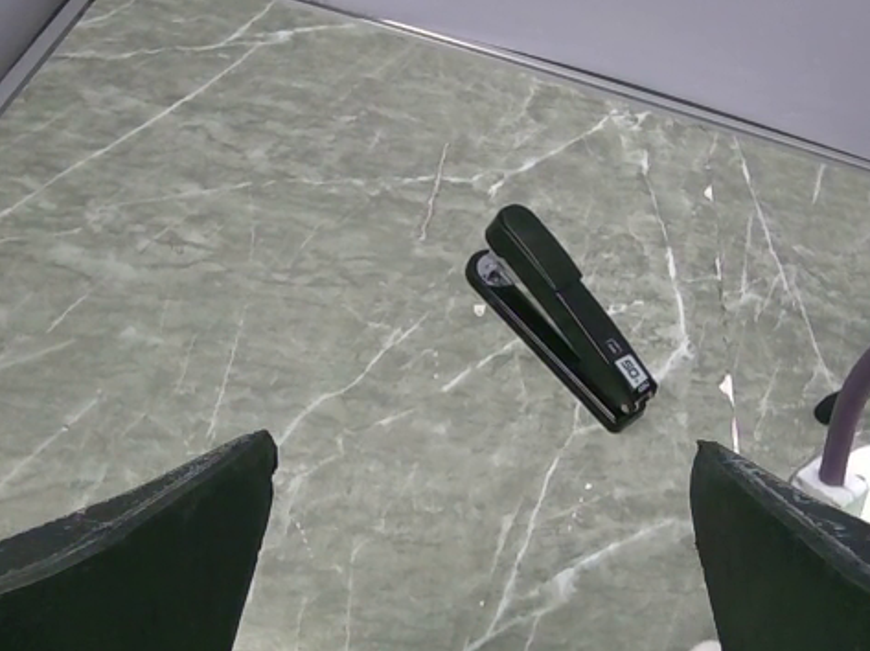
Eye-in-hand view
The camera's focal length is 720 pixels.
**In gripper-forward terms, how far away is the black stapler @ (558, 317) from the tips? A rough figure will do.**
~22 centimetres

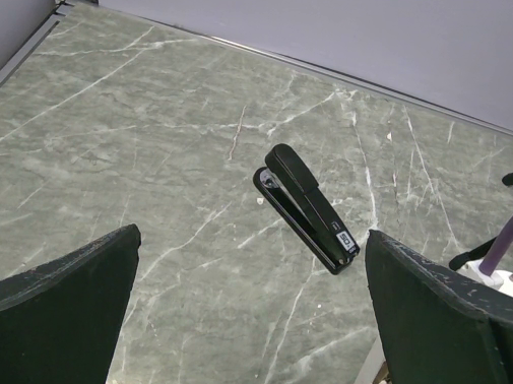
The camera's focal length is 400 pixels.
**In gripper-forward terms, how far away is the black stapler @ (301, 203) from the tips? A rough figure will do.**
~18 centimetres

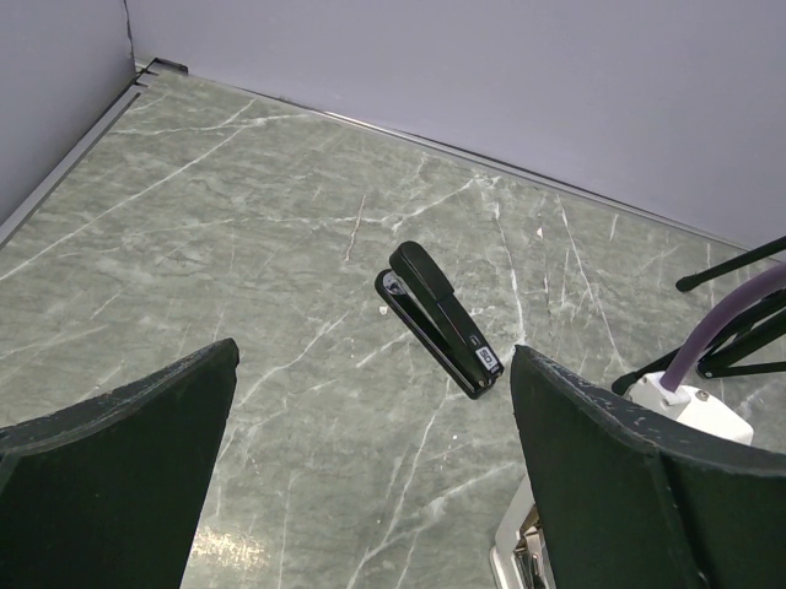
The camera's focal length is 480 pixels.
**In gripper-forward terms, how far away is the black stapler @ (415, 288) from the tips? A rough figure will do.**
~20 centimetres

